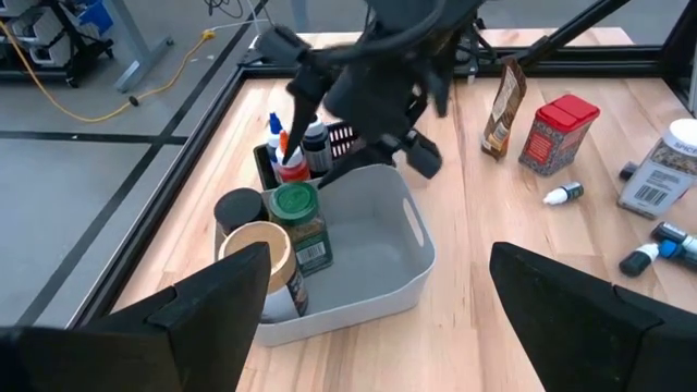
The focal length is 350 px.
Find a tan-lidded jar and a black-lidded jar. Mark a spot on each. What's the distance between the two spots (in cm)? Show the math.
Tan-lidded jar: pixel (286, 294), depth ~ 29.9 cm
Black-lidded jar: pixel (241, 208), depth ~ 30.7 cm
Offset in the image plane ~ 8.4 cm
Depth offset = 30.7 - 29.9 = 0.8 cm
Straight-line distance = sqrt(offset in the image plane**2 + depth offset**2) = sqrt(8.4**2 + 0.8**2) = 8.4 cm
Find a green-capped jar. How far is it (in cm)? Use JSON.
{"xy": [294, 205], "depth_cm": 31.5}
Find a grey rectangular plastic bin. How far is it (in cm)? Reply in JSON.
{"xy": [368, 288], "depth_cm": 37.2}
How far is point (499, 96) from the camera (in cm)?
45.4
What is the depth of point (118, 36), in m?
2.767
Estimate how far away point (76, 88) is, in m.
2.373
